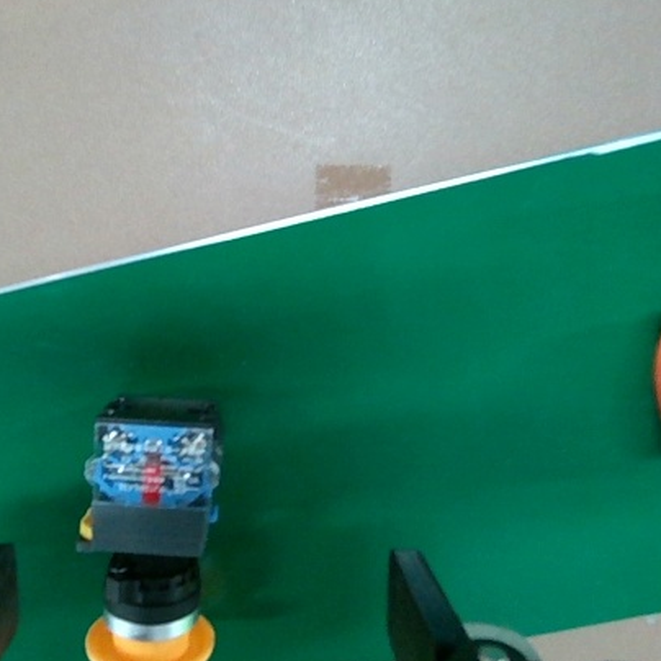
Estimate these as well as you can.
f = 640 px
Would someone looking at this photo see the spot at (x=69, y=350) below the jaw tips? No.
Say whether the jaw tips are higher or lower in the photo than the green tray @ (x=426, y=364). Lower.
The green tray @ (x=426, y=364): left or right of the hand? Right.
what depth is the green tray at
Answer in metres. 0.19 m.
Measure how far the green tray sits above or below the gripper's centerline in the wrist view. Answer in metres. 0.05 m up.
